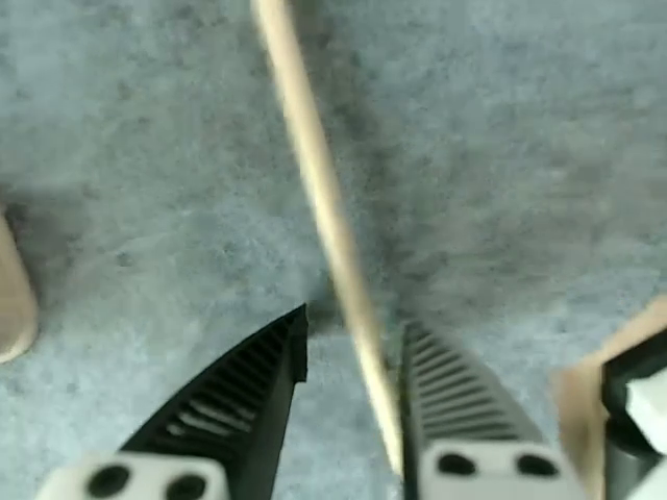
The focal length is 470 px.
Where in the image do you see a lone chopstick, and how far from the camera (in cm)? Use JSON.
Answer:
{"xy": [312, 176], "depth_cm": 10.5}

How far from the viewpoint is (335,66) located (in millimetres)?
99

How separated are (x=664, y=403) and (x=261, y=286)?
0.101 metres

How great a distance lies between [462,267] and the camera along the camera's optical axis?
113 millimetres

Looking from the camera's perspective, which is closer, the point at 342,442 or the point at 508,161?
the point at 508,161

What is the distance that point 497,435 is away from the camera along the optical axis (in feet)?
0.268

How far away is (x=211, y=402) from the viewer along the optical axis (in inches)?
3.66

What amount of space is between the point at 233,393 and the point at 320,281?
0.035 metres

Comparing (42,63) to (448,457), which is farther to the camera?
(42,63)

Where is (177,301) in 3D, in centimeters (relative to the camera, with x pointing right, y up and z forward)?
(-4.2, -1.4, 12.5)

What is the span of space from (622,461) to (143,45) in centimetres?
15.2

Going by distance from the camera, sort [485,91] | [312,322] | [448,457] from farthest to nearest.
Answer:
1. [312,322]
2. [485,91]
3. [448,457]

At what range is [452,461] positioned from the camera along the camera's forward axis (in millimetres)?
77

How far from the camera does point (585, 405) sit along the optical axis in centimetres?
12.5

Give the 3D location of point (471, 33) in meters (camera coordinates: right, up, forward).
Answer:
(0.027, 0.043, 0.094)

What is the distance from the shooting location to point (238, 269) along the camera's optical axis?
0.394 ft

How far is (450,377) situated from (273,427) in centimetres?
3.9

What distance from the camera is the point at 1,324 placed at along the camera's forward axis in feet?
0.447
